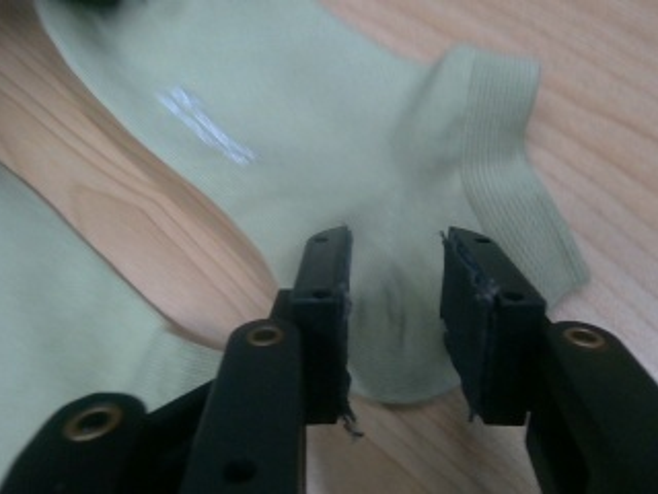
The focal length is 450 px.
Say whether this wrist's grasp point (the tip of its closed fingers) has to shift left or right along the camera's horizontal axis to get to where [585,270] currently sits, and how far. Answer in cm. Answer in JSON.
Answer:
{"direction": "right", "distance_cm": 5.2}

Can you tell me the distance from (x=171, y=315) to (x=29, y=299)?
3.2 cm

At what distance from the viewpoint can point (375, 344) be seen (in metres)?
0.094

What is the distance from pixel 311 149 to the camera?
0.121 metres

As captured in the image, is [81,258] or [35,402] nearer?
[35,402]

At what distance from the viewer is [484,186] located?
104 mm

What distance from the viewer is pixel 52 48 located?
163 millimetres

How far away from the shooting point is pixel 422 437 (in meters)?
0.104

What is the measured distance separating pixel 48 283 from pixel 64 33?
0.090m

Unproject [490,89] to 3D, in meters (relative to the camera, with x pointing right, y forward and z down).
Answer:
(0.042, 0.113, -0.041)

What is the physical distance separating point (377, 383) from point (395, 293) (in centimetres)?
2.0

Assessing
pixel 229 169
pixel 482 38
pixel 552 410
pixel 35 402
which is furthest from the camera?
pixel 482 38

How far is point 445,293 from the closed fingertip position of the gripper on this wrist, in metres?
0.022

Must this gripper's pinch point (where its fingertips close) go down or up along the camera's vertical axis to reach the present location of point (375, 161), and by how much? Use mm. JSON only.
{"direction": "up", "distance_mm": 28}

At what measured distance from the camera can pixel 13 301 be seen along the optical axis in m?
0.106

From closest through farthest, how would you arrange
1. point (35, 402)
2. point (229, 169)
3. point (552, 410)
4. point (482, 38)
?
1. point (552, 410)
2. point (35, 402)
3. point (229, 169)
4. point (482, 38)

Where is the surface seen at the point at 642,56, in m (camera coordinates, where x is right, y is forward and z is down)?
(0.100, 0.136, -0.061)

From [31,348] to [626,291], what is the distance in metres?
0.143

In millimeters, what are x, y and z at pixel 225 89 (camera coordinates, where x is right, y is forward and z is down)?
(-31, 136, -47)

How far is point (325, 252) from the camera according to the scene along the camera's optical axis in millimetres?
89

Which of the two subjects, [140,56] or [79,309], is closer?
[79,309]

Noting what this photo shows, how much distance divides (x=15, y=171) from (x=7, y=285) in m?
0.054

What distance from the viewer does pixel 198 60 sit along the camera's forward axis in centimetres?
14.3

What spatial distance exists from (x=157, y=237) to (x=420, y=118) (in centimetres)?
8.1

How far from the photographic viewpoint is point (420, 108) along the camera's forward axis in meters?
0.115

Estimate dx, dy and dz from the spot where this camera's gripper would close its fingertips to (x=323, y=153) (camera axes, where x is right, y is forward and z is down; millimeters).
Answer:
(-16, 8, -31)

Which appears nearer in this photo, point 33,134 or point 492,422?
point 492,422
